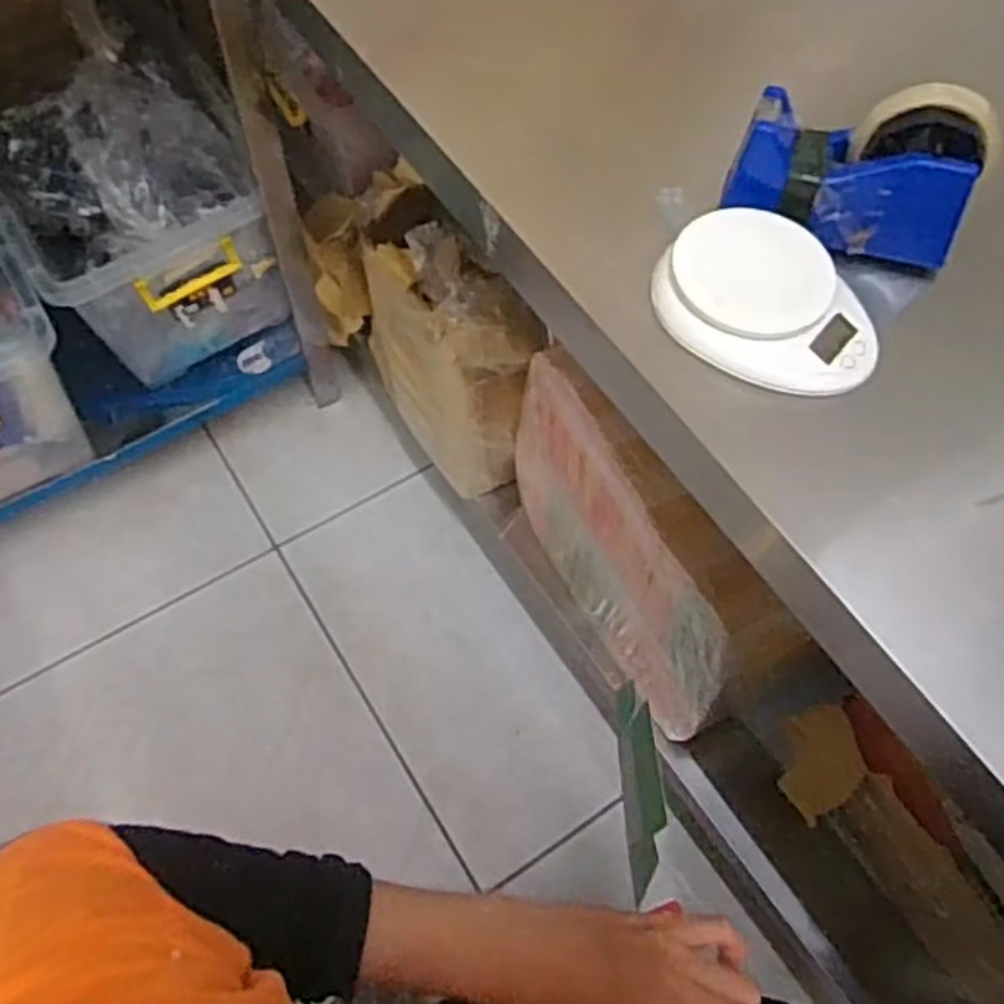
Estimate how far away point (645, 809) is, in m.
0.547
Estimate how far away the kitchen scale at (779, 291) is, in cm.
57.5
